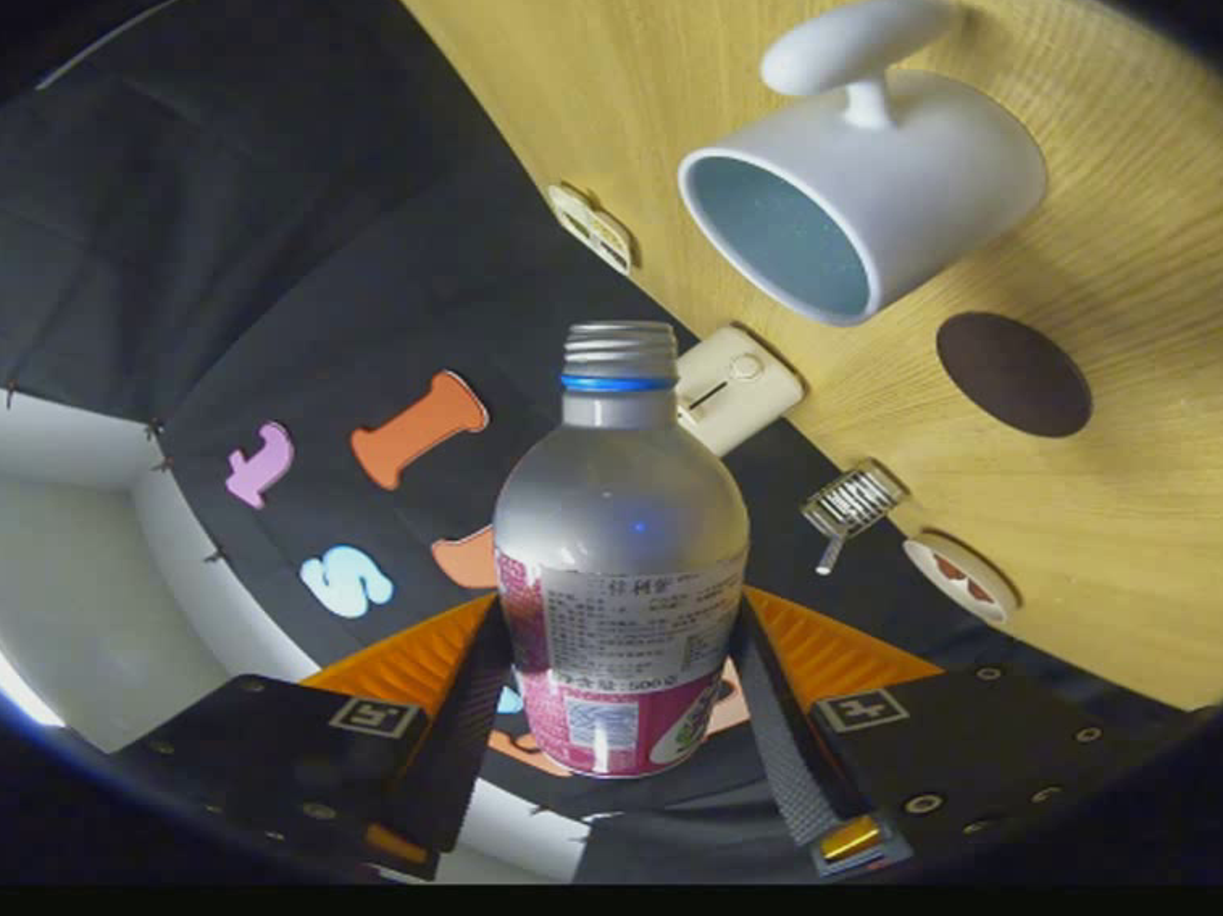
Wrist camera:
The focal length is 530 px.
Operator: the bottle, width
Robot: 2.3 inches
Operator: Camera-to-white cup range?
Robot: 3.3 inches
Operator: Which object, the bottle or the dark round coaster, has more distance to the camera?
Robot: the dark round coaster
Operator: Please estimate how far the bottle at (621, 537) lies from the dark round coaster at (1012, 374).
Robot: 8.4 inches
